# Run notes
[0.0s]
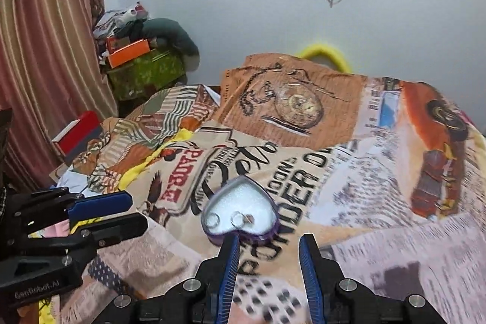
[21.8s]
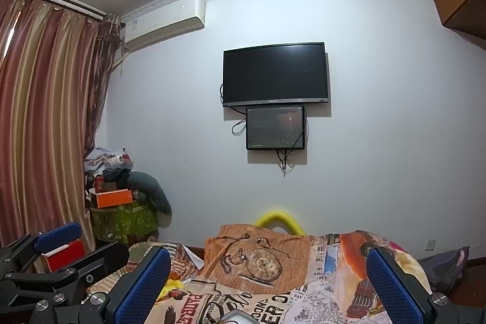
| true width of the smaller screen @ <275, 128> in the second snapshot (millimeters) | 390 |
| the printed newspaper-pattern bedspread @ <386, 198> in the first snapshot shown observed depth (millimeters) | 298 |
